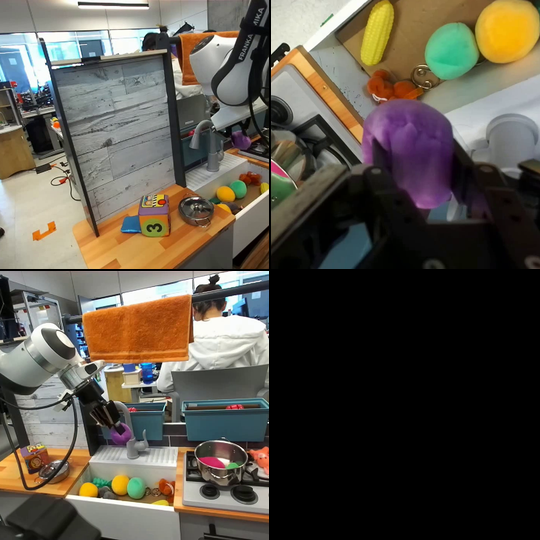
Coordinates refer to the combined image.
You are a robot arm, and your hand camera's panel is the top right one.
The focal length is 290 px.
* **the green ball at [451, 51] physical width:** 6.7 cm.
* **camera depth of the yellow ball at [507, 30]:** 31.6 cm.
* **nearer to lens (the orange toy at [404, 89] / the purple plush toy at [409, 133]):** The purple plush toy.
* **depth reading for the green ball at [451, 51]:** 36.2 cm.
